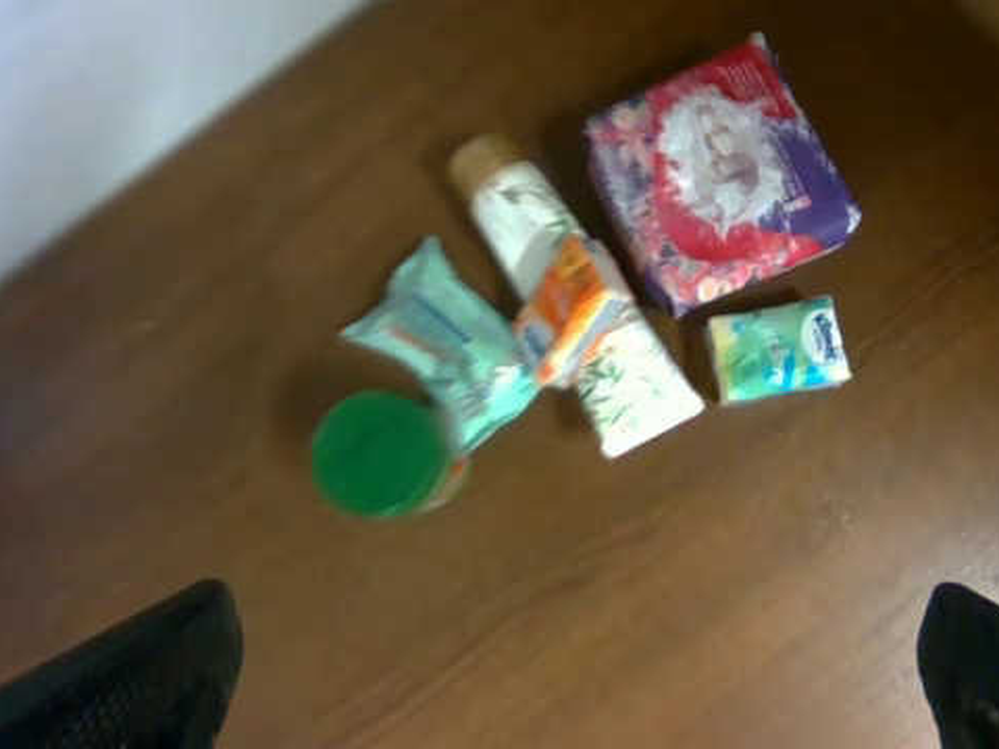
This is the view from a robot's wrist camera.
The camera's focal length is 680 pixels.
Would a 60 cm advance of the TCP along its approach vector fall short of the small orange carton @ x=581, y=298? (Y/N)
N
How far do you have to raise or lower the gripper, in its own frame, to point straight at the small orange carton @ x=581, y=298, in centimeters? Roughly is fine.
Move the gripper 4 cm down.
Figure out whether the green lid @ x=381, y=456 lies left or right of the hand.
I'm going with left.
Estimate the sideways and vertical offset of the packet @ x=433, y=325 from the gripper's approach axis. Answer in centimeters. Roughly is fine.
Go 9 cm left and 8 cm down.
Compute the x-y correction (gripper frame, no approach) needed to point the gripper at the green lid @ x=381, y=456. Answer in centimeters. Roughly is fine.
Shift 10 cm left and 12 cm down.
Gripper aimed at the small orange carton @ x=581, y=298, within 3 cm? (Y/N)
N
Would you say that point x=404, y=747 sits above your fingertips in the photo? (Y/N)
N.
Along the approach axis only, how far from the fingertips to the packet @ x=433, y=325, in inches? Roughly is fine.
Roughly 13 in.
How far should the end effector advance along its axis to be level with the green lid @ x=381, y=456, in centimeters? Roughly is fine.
I'd say 23 cm.
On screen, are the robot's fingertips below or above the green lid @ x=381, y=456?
In the shot, the robot's fingertips are below the green lid @ x=381, y=456.
